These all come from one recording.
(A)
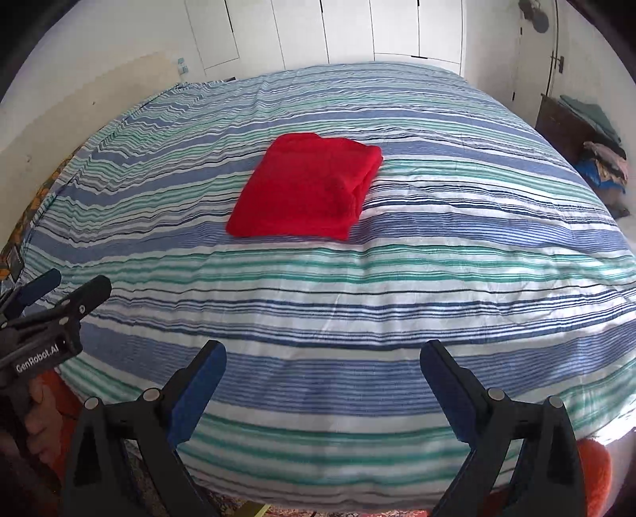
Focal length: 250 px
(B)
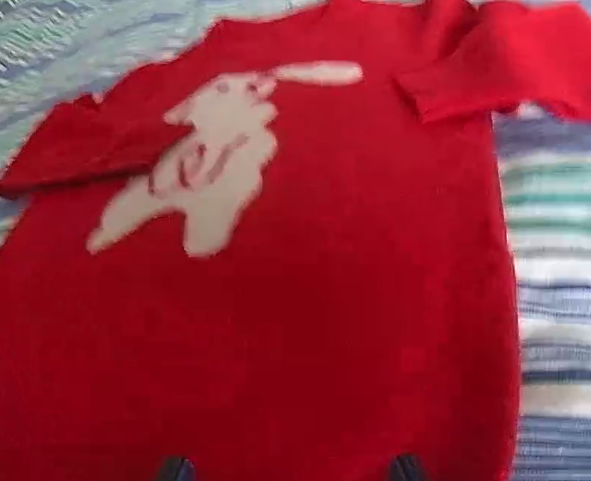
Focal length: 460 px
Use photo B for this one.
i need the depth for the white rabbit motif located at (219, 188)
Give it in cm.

27.6

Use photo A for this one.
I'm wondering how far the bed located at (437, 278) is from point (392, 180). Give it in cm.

18.6

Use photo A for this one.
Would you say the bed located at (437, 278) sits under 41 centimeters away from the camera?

Yep

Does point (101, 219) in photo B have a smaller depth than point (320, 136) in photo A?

Yep

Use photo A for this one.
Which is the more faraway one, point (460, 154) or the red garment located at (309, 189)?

point (460, 154)

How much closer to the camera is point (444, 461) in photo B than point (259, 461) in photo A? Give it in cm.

2.5

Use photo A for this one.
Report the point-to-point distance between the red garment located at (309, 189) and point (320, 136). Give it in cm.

23.7

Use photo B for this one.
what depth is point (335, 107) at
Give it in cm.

30.7

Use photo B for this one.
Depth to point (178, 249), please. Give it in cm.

24.7

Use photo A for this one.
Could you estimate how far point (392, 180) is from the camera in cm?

36.0

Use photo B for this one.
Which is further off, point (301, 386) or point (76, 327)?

point (76, 327)

